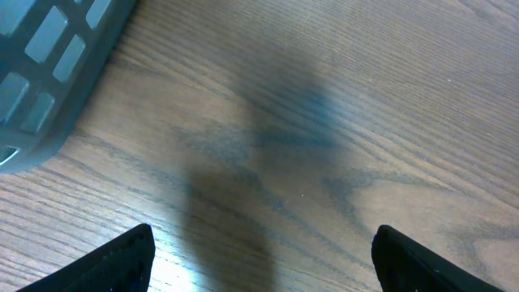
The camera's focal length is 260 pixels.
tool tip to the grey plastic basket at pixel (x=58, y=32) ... 6 in
